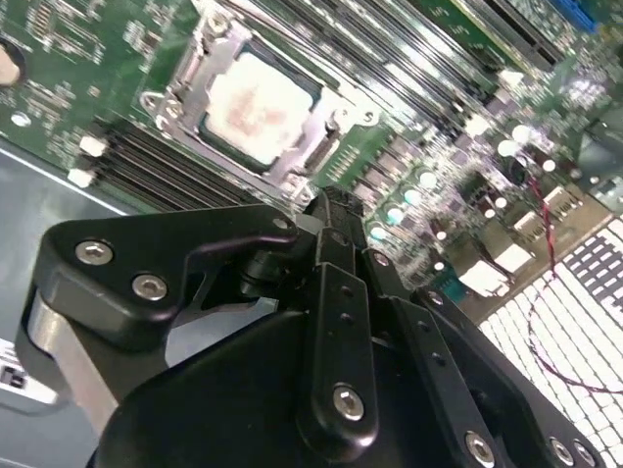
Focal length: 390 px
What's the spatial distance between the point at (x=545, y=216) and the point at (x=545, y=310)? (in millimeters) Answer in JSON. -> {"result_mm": 47}
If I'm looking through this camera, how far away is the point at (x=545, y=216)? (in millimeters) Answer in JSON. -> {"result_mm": 186}
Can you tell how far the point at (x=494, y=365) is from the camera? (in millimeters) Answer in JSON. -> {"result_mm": 96}
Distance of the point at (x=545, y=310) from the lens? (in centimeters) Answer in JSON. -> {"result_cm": 19.2}
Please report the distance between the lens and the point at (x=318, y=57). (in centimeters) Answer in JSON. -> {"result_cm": 17.8}
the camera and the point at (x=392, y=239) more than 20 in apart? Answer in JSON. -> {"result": false}
